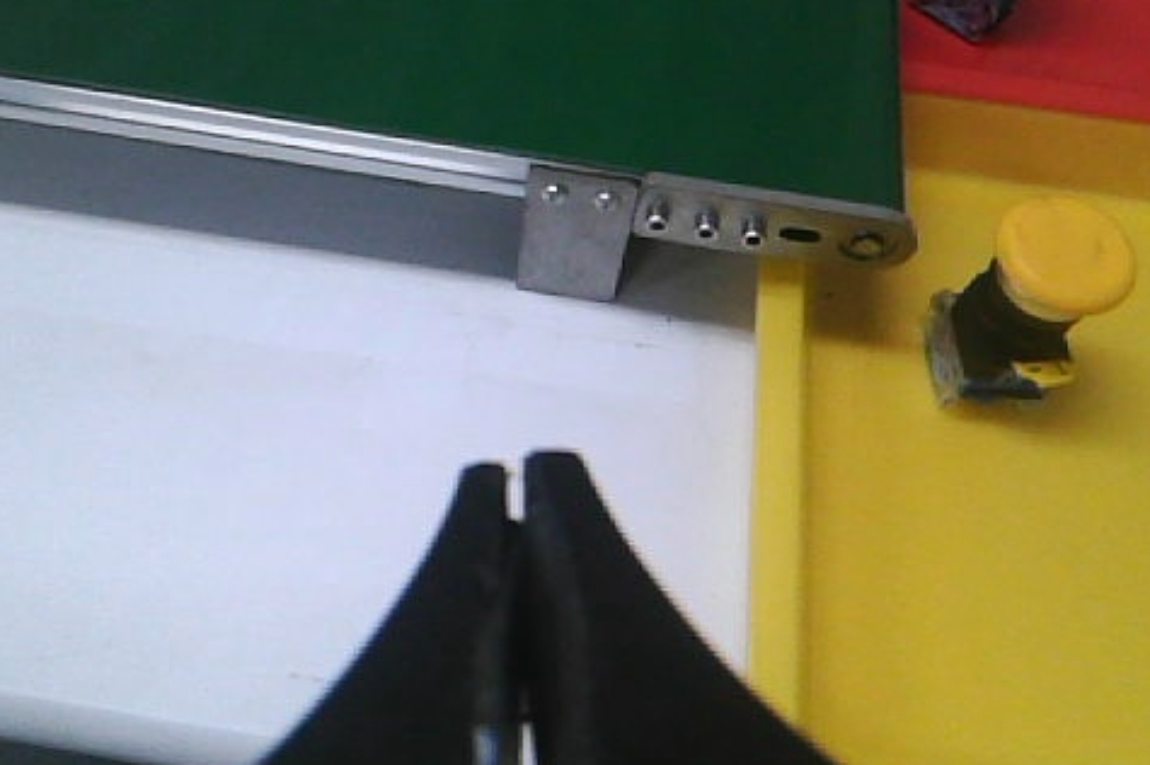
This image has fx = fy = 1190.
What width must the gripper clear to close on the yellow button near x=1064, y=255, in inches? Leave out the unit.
1.4

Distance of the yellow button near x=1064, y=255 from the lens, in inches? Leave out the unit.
13.0

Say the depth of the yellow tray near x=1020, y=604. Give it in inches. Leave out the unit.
13.8

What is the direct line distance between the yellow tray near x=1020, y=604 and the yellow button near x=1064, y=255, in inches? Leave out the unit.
4.1

